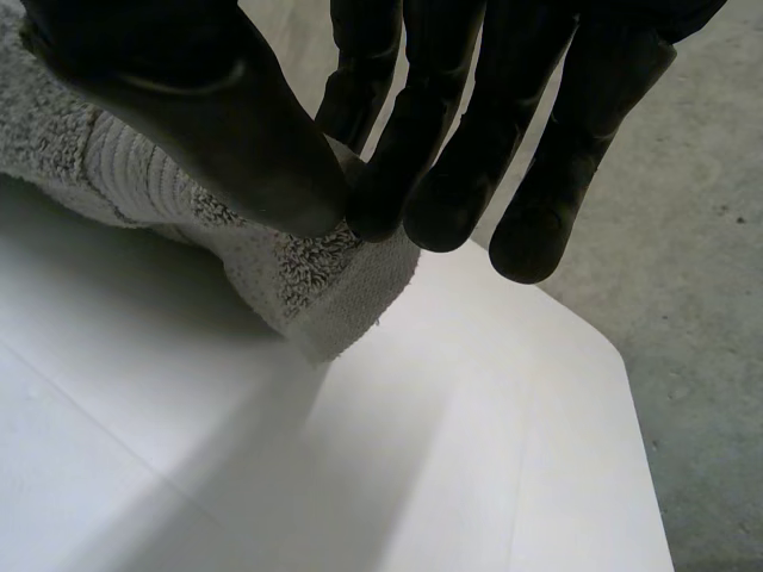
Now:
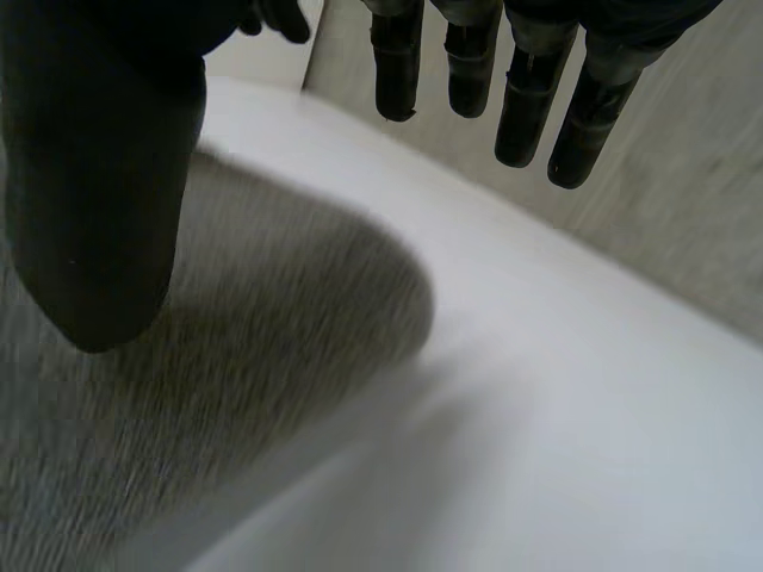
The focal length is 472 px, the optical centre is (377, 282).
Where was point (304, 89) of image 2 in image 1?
out of view
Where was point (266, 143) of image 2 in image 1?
out of view
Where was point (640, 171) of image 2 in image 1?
[302, 25]
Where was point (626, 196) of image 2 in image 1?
[293, 49]
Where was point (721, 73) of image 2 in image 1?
out of view
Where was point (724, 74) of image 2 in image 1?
out of view
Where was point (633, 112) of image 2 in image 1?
out of view
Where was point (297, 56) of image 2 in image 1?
out of view
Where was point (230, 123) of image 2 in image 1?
out of view
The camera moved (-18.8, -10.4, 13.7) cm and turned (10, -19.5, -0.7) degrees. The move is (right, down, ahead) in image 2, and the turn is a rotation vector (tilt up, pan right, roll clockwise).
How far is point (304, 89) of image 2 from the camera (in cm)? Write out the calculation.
In image 1: out of view, so can't triangulate
Depth by eye ~ 88.8 cm
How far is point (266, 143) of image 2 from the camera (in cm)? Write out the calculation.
In image 1: out of view, so can't triangulate
Depth by eye ~ 59.6 cm
